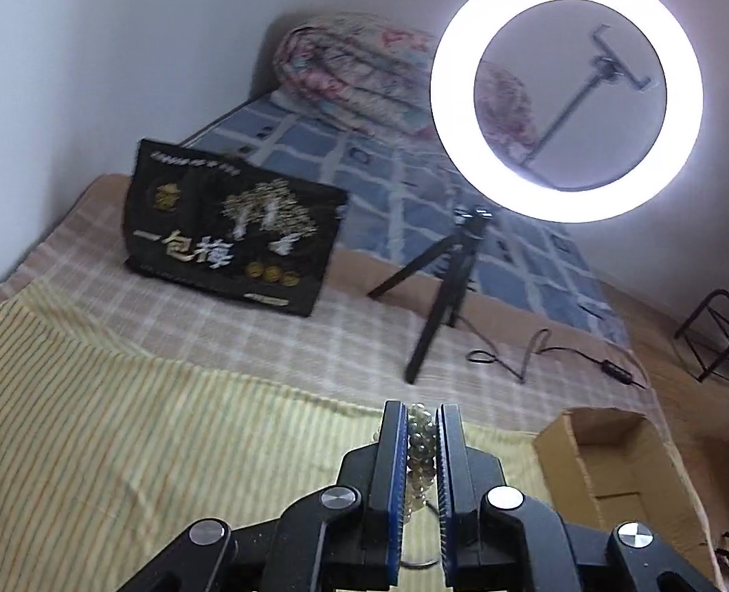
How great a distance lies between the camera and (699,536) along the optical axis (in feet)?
1.02

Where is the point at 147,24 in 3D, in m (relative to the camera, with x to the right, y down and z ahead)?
(-0.311, -0.368, 0.436)

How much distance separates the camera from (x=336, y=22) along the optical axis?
908mm

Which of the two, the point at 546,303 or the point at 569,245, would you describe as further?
the point at 569,245

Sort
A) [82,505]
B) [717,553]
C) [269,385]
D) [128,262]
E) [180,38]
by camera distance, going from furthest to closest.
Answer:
1. [717,553]
2. [180,38]
3. [128,262]
4. [269,385]
5. [82,505]

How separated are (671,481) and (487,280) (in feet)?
1.52

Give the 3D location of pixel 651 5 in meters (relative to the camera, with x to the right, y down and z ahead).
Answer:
(0.229, -0.252, 0.230)

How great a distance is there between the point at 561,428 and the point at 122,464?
0.42m

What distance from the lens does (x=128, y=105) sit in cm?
50.1

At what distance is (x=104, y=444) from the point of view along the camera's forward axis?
27.8 cm

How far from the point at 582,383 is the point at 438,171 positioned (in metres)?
0.72

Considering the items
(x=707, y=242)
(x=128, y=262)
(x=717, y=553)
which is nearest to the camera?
(x=128, y=262)

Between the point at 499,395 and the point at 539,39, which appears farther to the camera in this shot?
the point at 539,39

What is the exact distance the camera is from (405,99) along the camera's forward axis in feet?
3.38

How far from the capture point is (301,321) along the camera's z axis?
0.47 metres

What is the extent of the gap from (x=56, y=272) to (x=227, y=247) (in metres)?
0.21

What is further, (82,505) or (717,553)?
(717,553)

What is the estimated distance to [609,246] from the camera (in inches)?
68.26

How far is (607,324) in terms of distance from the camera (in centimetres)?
78.7

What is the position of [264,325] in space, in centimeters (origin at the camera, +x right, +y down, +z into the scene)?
(-10.9, 3.1, 44.8)

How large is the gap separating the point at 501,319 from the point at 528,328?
5.0 centimetres

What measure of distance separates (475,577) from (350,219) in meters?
0.67

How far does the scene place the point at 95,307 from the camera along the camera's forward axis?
0.37 m
